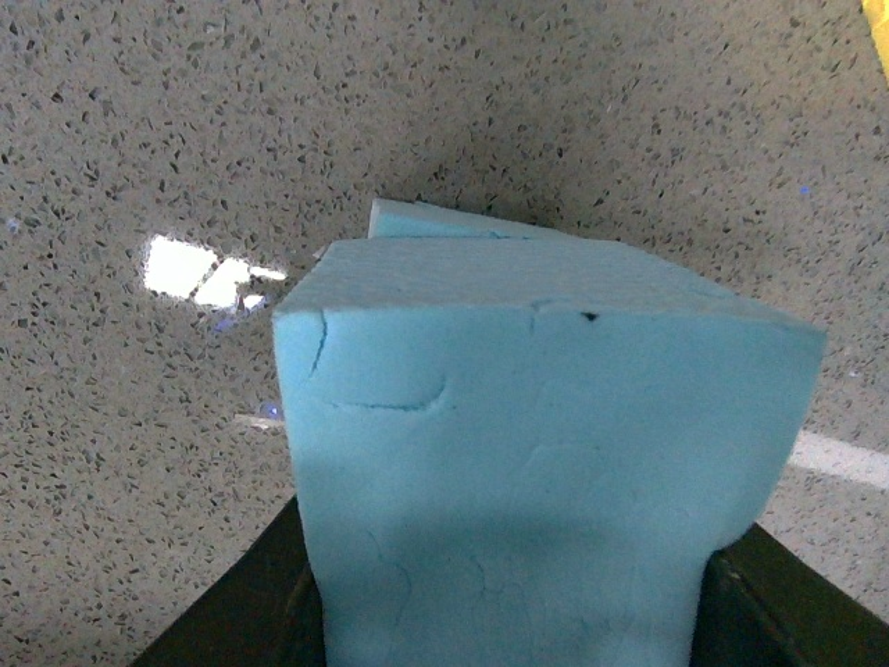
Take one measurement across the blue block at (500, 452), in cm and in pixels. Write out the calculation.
Physical size ≈ 5.8 cm
Opposite edges: (292, 452), (789, 452)
Size in pixels = 789 - 292 = 497 px
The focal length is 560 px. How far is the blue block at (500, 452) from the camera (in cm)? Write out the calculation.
Depth = focal length · physical size / size in pixels = 560 · 5.8 / 497 = 6.5 cm
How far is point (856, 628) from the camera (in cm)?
5.9
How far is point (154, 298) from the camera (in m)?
0.163
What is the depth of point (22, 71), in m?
0.141
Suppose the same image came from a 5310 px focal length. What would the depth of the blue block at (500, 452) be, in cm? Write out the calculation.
Depth = focal length · physical size / size in pixels = 5310 · 5.8 / 497 = 62.0 cm
